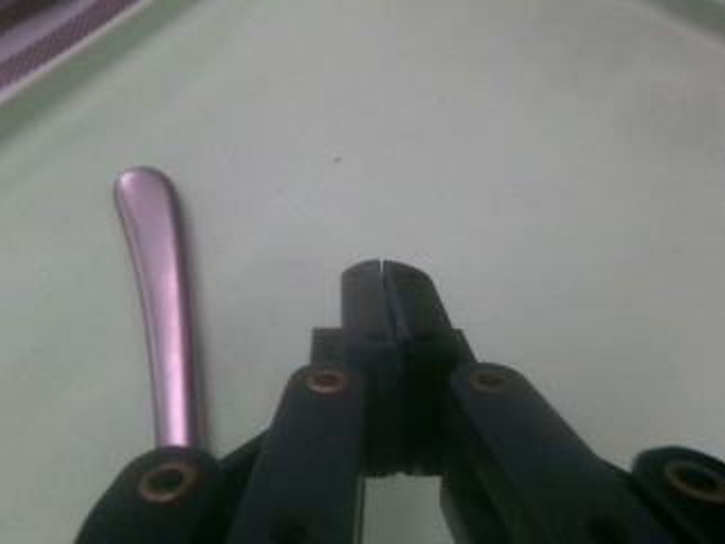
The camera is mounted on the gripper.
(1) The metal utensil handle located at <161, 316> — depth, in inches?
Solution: 5.3 in
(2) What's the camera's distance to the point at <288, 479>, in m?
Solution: 0.053 m
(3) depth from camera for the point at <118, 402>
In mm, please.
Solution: 124 mm
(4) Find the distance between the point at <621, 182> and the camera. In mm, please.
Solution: 187 mm
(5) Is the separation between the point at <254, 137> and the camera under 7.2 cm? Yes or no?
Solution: no
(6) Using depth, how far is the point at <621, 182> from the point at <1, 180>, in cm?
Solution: 21.3 cm
